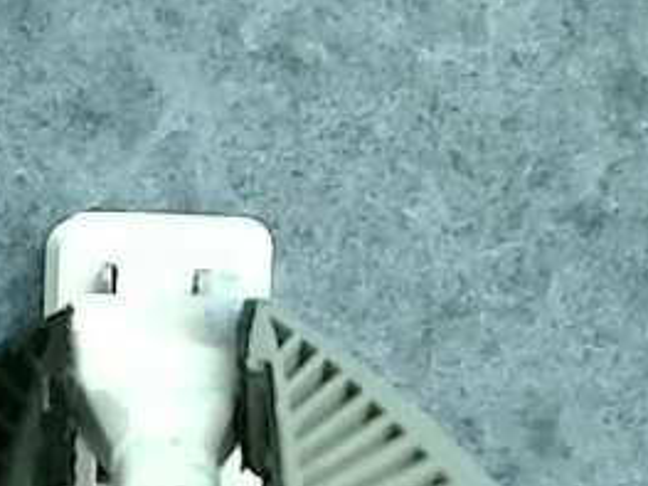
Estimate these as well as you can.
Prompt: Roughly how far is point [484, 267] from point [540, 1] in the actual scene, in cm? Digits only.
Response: 4.0

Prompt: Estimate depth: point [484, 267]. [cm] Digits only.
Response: 17.1

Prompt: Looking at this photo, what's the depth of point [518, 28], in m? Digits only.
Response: 0.167

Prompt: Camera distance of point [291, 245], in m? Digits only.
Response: 0.160

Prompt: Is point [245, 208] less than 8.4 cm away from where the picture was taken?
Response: no

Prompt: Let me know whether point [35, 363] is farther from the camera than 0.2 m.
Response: no

